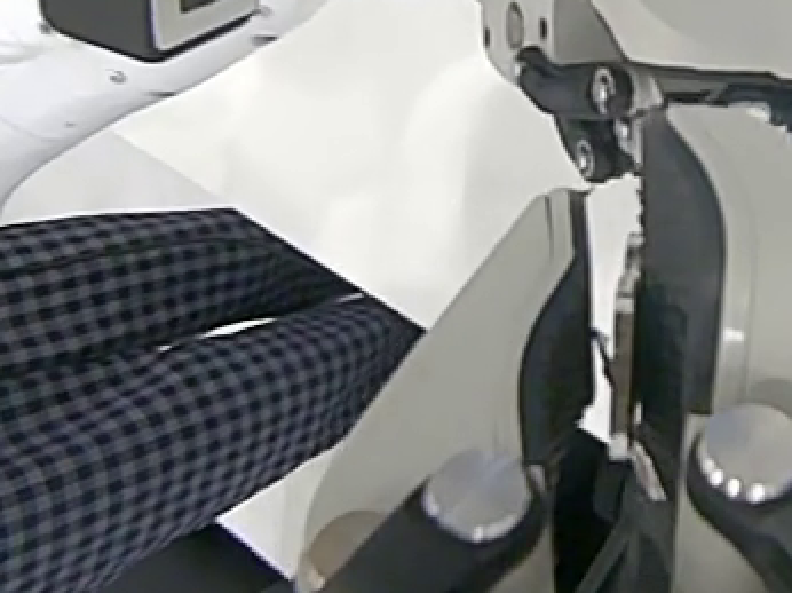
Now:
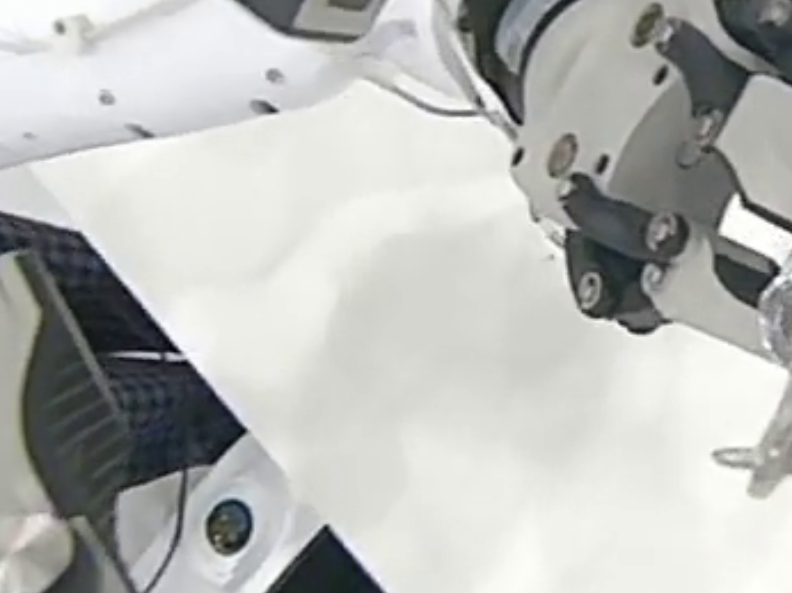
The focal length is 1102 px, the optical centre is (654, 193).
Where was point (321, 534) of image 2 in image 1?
hidden
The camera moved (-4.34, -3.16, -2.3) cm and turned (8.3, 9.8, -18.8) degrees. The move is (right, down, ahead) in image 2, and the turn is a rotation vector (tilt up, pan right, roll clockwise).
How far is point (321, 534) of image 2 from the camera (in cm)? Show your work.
In image 1: hidden, so can't triangulate
Estimated depth ≈ 90.7 cm
